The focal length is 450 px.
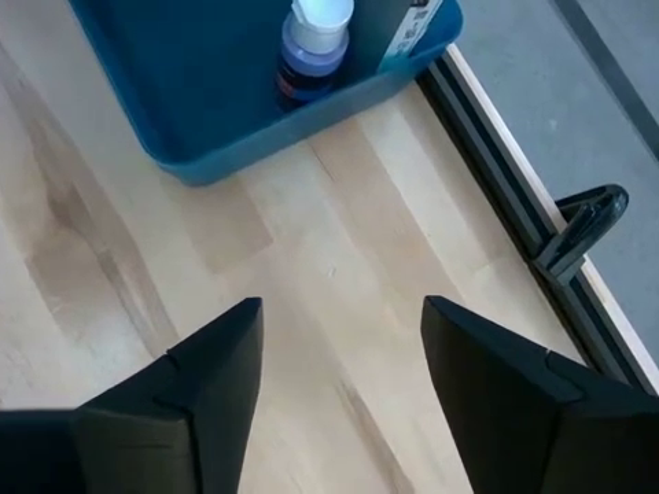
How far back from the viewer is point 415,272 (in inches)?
11.34

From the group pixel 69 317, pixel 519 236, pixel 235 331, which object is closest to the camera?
pixel 235 331

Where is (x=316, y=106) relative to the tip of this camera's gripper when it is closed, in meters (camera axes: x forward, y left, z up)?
(0.118, 0.013, 0.090)

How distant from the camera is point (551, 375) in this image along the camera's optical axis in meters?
0.067

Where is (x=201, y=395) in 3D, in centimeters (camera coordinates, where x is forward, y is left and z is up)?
(6.3, 1.8, -2.1)

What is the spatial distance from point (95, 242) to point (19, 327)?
0.061m

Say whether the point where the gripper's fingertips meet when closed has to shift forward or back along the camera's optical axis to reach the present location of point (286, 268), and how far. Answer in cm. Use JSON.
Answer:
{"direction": "forward", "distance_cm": 16.4}

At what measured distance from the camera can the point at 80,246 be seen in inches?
9.97

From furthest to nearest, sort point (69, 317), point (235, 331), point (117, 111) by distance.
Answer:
point (117, 111) > point (69, 317) > point (235, 331)

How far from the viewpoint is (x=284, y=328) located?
0.268 metres

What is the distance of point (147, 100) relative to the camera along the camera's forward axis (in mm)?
274

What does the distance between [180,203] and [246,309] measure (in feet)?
0.621

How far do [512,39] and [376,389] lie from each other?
4.508 ft

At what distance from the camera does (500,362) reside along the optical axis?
0.072 m

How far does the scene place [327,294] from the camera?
0.904 ft

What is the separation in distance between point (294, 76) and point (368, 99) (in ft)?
0.192

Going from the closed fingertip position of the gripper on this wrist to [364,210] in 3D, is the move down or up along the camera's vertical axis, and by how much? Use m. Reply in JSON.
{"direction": "up", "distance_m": 0.041}

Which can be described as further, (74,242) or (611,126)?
(611,126)

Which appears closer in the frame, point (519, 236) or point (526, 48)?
point (519, 236)

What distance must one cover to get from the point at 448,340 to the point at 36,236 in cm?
25.1

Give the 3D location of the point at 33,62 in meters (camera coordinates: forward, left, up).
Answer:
(0.264, 0.182, 0.114)

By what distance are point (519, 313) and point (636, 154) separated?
1.352 m

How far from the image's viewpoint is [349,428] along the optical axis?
0.871ft

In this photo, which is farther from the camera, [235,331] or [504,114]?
[504,114]

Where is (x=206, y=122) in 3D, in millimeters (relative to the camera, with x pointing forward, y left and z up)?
(278, 78, 79)

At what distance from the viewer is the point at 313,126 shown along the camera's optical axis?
0.874 ft

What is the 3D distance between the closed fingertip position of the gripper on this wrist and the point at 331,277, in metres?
0.168
